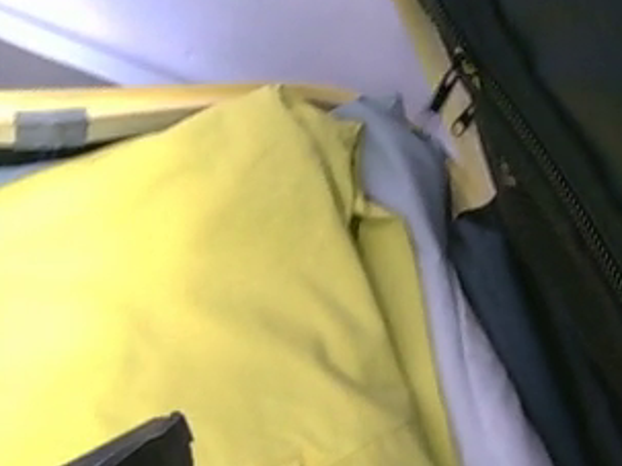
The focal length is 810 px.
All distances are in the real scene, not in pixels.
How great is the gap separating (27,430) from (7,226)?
0.320ft

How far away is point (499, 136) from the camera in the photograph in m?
0.390

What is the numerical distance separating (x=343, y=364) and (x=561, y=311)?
99mm

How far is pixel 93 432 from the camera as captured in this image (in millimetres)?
295

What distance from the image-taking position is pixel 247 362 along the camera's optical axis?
1.045ft

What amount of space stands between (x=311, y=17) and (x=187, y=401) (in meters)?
0.275

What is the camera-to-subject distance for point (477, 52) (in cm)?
40.8

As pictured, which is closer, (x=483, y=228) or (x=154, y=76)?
(x=483, y=228)

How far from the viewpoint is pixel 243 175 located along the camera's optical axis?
354 mm

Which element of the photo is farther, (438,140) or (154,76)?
(154,76)

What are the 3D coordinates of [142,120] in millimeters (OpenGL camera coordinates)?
(-67, 45, -347)

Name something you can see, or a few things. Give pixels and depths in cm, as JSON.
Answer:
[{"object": "shirt", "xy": [165, 329], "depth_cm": 32.5}]

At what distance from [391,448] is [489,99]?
18.6cm

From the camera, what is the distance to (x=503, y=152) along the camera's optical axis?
0.384 metres

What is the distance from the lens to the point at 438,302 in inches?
12.94

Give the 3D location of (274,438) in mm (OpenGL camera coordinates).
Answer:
(-14, -78, -304)

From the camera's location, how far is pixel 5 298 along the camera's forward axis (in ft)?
1.101

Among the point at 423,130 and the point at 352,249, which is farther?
the point at 423,130
